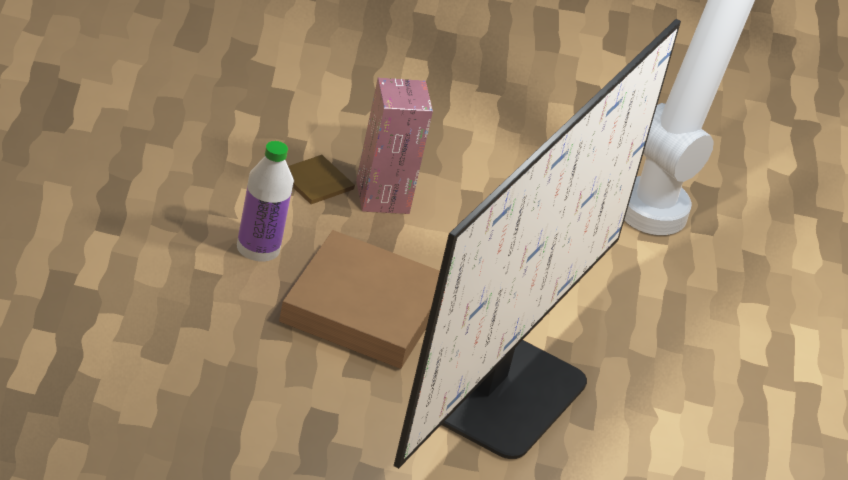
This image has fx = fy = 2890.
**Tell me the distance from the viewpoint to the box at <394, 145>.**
4.05 m

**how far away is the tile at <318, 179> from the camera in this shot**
4.14 m

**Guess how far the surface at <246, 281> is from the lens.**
3.95 m

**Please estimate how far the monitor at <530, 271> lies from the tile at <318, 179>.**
0.54 m

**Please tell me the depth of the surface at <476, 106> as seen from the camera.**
4.37 m

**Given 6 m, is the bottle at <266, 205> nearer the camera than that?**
Yes

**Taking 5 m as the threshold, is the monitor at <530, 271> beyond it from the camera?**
No

